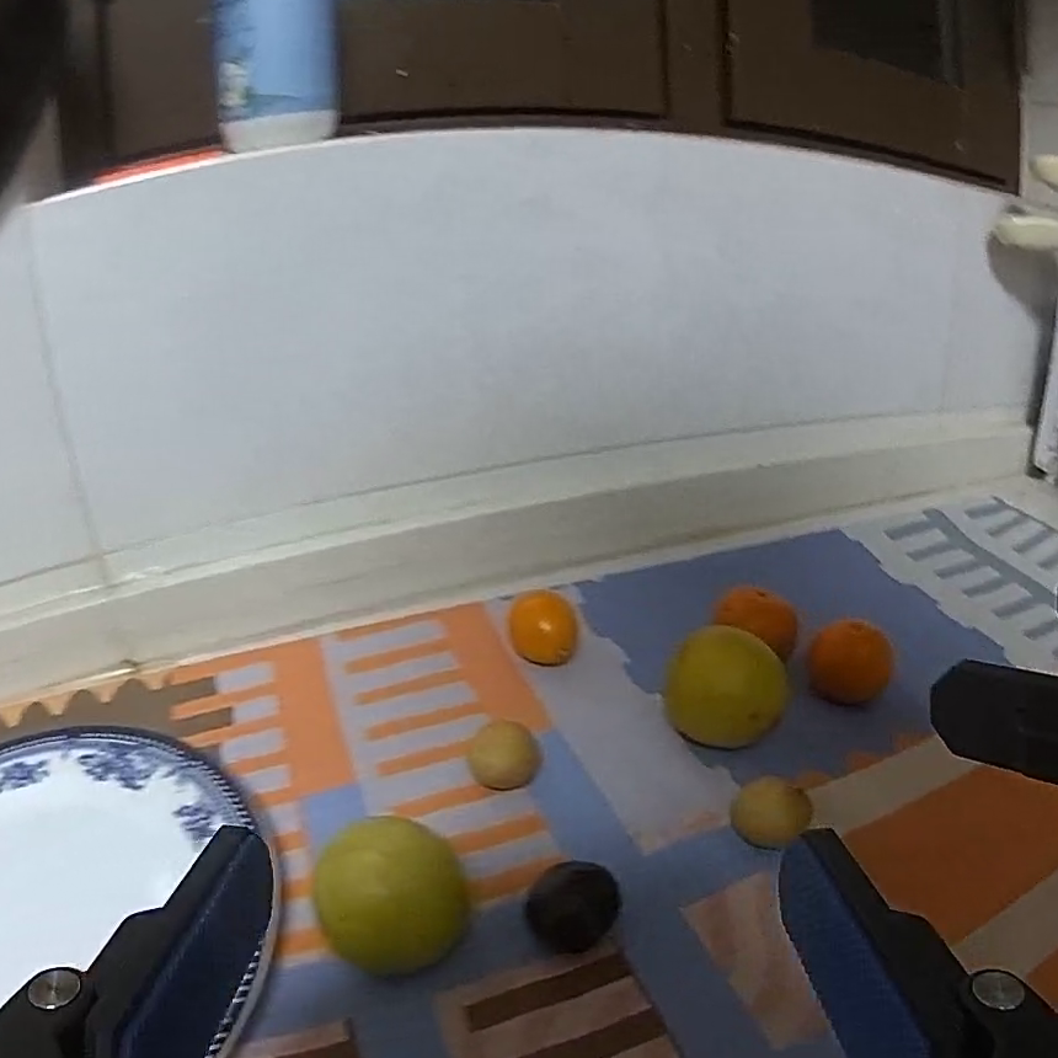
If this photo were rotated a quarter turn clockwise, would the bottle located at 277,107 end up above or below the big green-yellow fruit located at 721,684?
above
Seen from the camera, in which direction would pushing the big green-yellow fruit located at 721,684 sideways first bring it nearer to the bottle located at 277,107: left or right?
left
